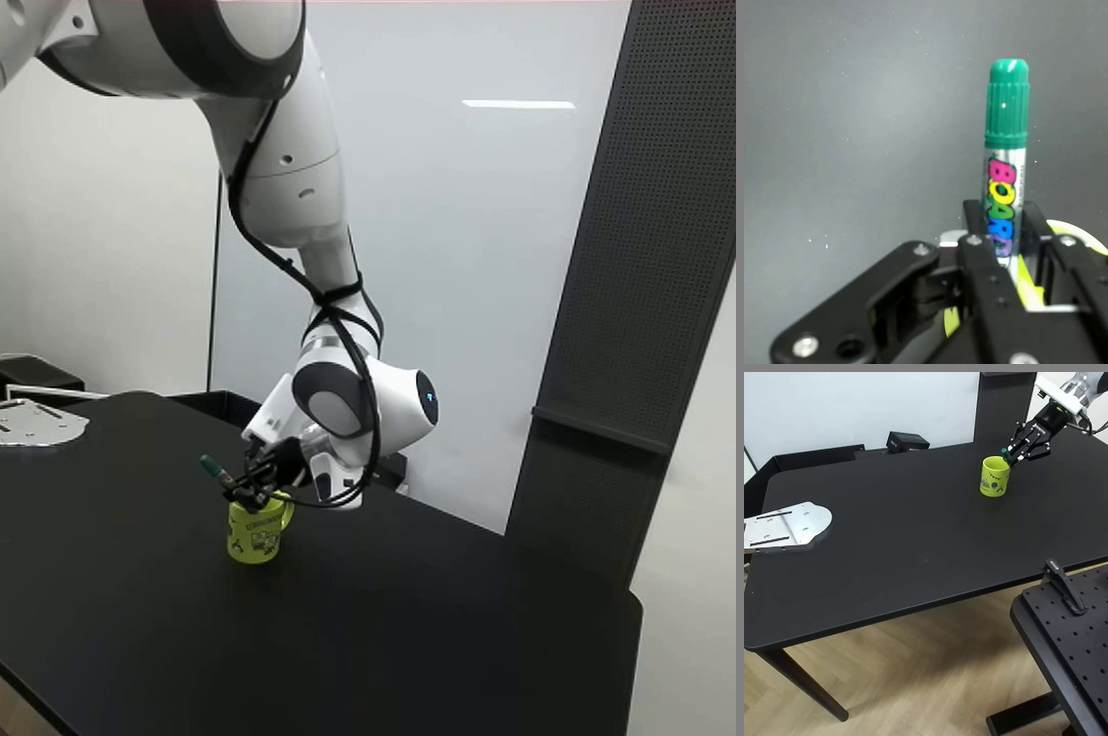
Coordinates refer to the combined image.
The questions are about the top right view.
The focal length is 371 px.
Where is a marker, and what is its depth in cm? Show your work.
Location: (1007, 151)
Edge pixels: (984, 169), (1025, 171)
Size in pixels = sqrt((1025 - 984)^2 + (171 - 169)^2) = 41 px
True size: about 1.7 cm
Depth = focal length * true size / size in pixels = 371 * 1.7 / 41 = 15.4 cm
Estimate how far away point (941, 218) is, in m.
0.313
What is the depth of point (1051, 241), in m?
0.131
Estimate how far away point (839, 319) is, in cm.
9.0
